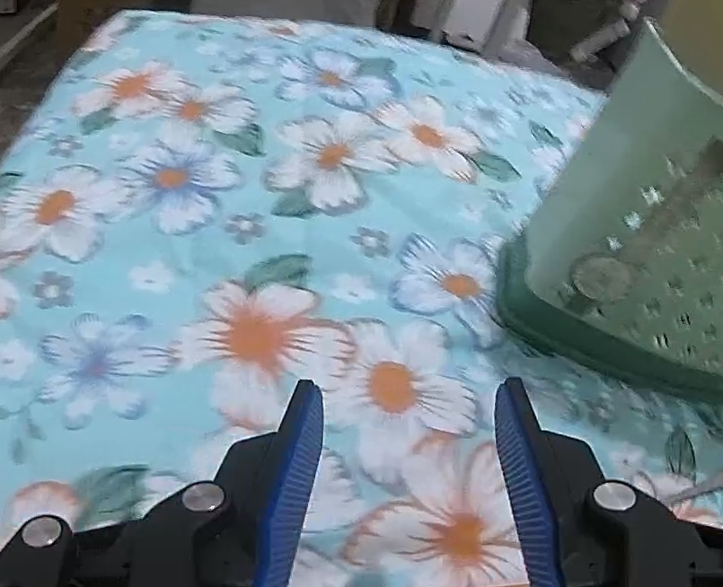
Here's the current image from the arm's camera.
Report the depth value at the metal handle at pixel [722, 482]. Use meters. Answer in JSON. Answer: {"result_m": 0.213}
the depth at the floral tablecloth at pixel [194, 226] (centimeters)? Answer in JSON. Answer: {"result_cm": 23.4}
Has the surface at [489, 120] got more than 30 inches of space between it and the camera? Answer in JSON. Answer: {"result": false}
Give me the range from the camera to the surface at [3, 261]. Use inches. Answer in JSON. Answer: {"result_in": 7.8}
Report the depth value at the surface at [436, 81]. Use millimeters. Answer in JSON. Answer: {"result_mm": 342}
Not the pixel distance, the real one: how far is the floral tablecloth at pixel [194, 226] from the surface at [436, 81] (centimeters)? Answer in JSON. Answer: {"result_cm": 19.7}
